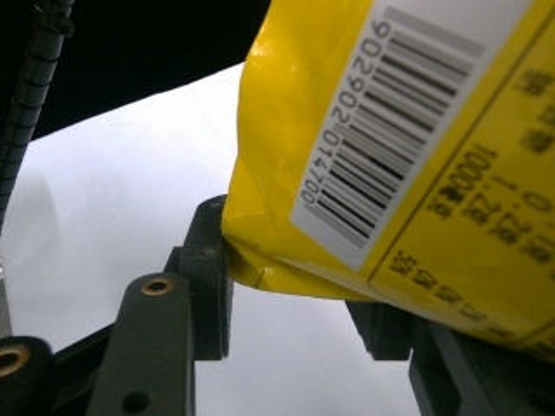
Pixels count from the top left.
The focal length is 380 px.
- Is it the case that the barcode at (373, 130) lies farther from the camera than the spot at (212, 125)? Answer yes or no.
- No
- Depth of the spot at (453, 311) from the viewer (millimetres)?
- It's 58 mm away.
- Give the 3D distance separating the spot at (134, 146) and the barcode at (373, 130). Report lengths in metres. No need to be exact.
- About 0.33 m, straight-line.
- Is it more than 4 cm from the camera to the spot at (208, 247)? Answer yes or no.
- Yes
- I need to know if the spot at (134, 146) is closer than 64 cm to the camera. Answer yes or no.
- Yes
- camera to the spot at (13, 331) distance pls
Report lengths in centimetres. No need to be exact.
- Maybe 22 cm.
